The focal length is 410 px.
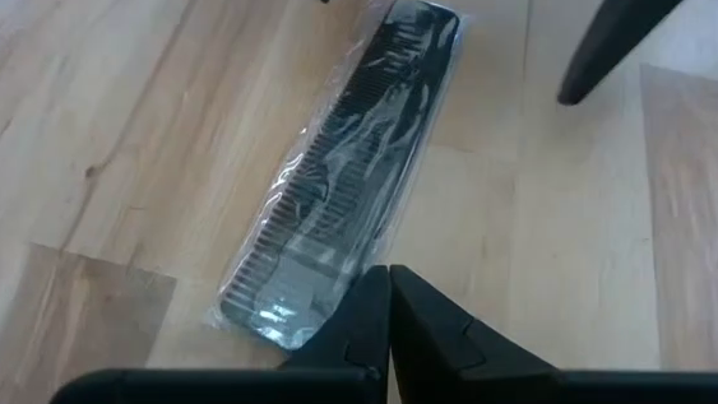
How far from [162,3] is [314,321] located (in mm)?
123

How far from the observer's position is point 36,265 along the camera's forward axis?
107mm

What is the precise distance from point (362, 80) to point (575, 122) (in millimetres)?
74

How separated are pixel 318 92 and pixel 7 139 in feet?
0.308

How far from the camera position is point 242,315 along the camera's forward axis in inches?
4.21

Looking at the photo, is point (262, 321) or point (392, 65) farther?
point (392, 65)

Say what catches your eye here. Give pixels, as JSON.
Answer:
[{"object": "clear plastic wrapper", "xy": [333, 203]}]

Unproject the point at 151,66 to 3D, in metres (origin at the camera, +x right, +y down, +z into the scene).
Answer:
(-0.068, -0.044, 0.135)

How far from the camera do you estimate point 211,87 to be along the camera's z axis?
13.4cm

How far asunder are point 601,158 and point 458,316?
0.095 meters

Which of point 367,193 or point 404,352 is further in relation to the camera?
point 367,193

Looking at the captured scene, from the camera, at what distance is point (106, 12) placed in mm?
142

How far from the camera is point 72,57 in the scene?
0.134 meters

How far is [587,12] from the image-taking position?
0.162 m

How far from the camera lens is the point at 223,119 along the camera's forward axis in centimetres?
12.9

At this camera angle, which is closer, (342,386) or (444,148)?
(342,386)

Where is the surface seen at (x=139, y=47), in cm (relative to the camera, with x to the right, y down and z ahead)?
(-7.4, -5.2, 13.7)

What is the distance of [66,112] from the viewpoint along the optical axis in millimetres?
126
